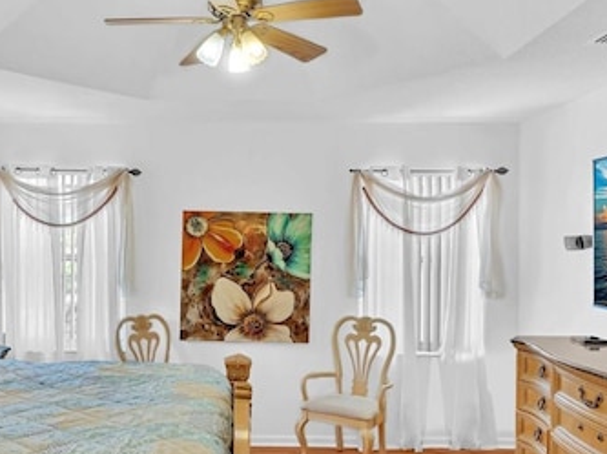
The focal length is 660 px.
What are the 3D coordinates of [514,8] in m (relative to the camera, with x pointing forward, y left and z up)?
(3.29, -0.97, 1.02)

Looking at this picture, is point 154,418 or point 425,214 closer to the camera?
point 154,418

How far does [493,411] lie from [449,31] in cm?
311

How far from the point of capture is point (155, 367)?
3682mm

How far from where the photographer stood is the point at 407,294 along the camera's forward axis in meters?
5.34

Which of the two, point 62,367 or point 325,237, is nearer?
point 62,367

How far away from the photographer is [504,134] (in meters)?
5.52

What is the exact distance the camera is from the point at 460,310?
5373mm

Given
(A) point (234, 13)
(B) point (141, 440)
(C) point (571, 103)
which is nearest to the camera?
(B) point (141, 440)

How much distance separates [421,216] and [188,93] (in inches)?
82.7

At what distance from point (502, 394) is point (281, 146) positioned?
2.67 m

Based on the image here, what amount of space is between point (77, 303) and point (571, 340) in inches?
140

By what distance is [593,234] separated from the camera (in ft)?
14.3

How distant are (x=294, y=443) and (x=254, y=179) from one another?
2150 mm

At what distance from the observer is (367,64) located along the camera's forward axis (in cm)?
425

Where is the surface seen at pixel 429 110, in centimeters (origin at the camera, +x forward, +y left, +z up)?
(498, -89, 84)

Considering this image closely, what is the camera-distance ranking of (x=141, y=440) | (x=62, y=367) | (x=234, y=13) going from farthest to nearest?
(x=62, y=367) > (x=234, y=13) > (x=141, y=440)

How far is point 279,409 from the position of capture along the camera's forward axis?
5252 millimetres

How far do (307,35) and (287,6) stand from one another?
5.07 feet

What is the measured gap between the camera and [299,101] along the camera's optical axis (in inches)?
181

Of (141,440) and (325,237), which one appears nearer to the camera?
(141,440)

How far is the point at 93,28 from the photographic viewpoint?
12.3 ft

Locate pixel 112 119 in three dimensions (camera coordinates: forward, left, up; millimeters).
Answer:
(5054, 1504, 842)
